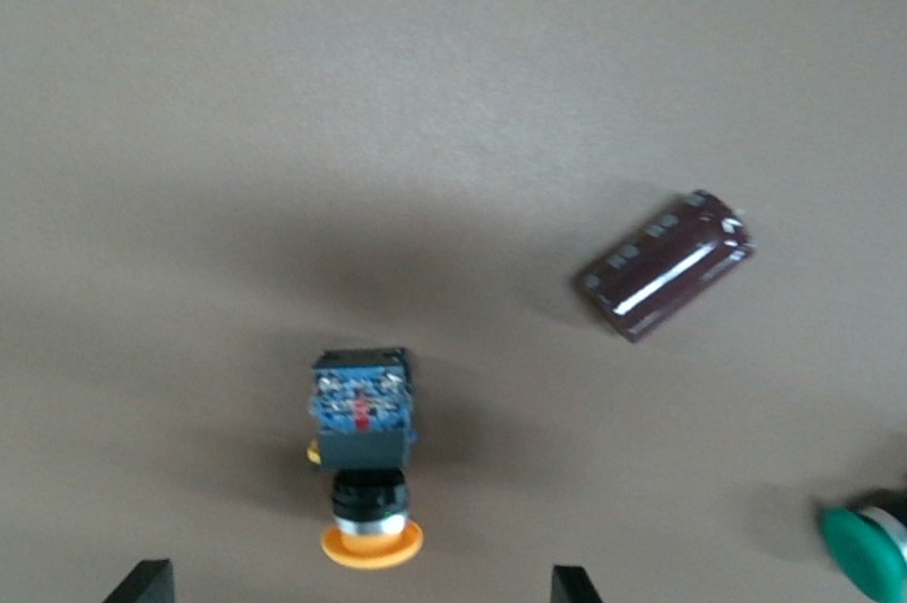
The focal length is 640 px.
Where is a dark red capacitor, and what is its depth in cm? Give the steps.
Location: (667, 265)
Edges: (598, 312), (733, 211)
Size in pixels = √((733 - 598)² + (312 - 211)²) = 169 px
Real size ≈ 5.4 cm
Distance = focal length · real size / size in pixels = 640 · 5.4 / 169 = 20.4 cm
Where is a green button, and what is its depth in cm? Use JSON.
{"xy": [871, 550], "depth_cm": 23.9}
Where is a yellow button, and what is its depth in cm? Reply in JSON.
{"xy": [365, 467], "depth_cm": 23.3}
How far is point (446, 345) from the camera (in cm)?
25.0
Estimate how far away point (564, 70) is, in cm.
22.4
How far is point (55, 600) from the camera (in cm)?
28.6
